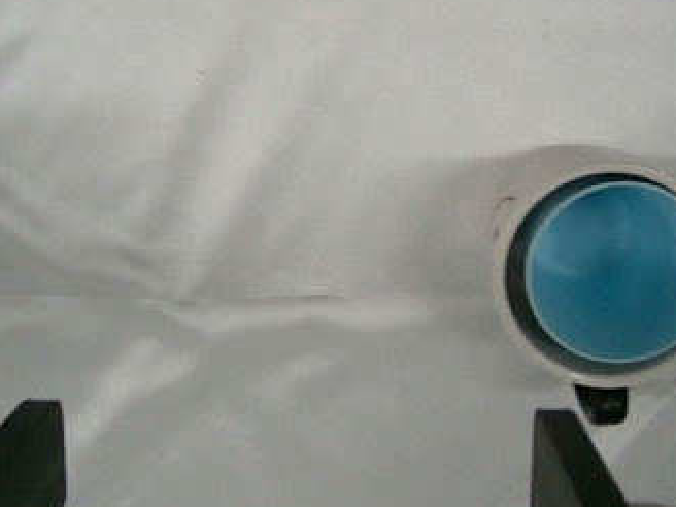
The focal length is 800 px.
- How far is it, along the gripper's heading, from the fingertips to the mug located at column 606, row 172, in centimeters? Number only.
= 16.0
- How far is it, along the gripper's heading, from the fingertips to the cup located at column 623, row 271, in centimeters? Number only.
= 15.6
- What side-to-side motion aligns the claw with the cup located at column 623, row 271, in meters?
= 0.119 to the right
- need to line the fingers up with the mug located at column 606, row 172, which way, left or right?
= right
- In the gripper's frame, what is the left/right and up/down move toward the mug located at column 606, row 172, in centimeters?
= 11.3 to the right and 3.7 up
